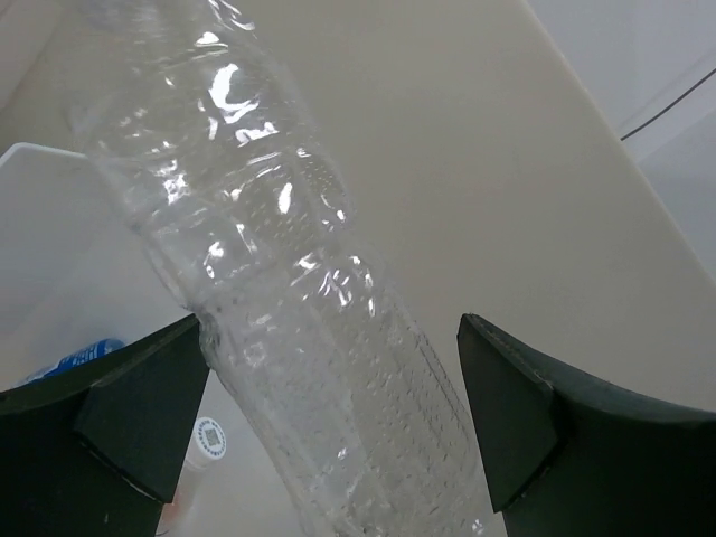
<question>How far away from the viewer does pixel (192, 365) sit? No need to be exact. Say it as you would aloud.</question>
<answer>Thirteen centimetres</answer>
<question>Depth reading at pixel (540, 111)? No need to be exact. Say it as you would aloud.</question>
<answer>Forty-two centimetres</answer>
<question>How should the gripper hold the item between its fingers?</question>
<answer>Gently, without crushing it.</answer>
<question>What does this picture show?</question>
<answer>A long piece of clear, shiny, puffy plastic is between two dark gripper fingers, above a white container with a couple of items in it.</answer>
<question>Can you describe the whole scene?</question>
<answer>A long, crinkled, see-through plastic item runs diagonally across the view, between two black gripper fingers. Below it on the left is a white container holding a blue item and something with a round white cap. A plain beige-grey surface fills much of the background, with a paler area and a thin dark line at the upper right.</answer>
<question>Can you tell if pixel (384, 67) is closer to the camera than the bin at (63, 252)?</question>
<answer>No</answer>
